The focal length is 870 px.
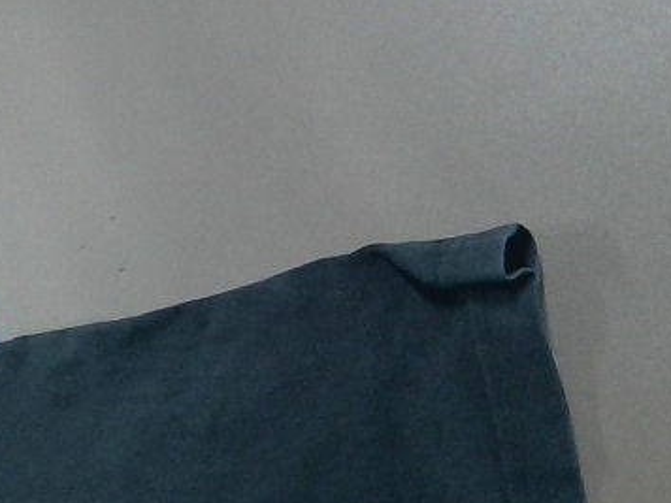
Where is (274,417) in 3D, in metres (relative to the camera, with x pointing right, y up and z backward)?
(-0.020, -0.055, -0.288)

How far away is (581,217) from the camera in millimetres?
267

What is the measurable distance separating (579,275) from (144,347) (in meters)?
0.151

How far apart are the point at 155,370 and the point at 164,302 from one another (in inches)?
1.03

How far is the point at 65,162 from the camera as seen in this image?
0.344 m

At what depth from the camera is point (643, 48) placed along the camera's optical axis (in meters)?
0.267

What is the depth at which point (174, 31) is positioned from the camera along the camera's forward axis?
13.03 inches

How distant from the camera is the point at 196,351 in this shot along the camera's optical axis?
303mm

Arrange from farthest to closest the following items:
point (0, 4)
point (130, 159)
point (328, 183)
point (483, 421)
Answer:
1. point (0, 4)
2. point (130, 159)
3. point (328, 183)
4. point (483, 421)

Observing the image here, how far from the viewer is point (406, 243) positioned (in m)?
0.280

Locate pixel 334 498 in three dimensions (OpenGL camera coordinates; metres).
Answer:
(0.000, -0.079, -0.276)

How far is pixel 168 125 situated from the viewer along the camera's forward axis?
12.86 inches

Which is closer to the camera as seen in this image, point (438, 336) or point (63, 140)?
point (438, 336)

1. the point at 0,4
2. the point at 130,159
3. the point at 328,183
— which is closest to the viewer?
the point at 328,183

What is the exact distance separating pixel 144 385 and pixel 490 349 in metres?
0.124

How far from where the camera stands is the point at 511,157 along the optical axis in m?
0.278

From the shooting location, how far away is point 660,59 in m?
0.265

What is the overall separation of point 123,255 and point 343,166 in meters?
0.094

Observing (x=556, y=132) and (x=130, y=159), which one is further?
(x=130, y=159)

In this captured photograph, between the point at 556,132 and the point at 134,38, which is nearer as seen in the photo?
the point at 556,132

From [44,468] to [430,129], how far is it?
18.6 centimetres

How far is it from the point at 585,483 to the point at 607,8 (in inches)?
5.53

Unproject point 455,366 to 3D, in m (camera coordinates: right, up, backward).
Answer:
(0.037, -0.035, -0.270)
